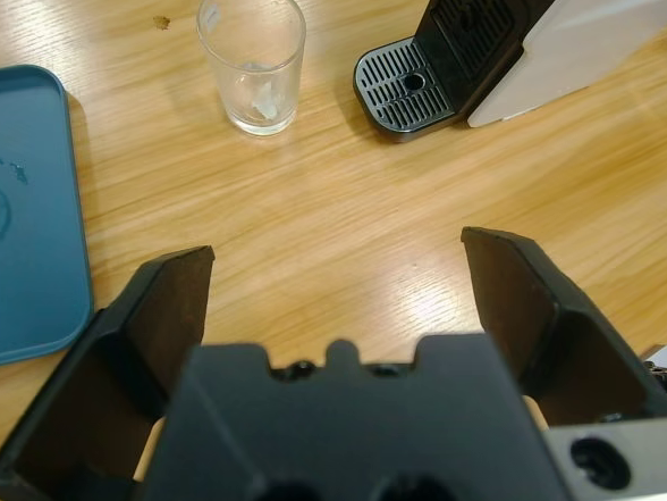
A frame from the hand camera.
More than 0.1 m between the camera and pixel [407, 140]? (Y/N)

Y

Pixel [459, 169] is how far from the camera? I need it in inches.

Somewhere near 13.0 in.

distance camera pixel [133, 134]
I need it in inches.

Roughly 11.5 in from the viewpoint.

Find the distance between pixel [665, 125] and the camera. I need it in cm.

Roughly 38.2 cm from the viewpoint.

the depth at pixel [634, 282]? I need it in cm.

33.3 cm or so.

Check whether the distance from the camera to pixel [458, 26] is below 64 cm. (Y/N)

Y

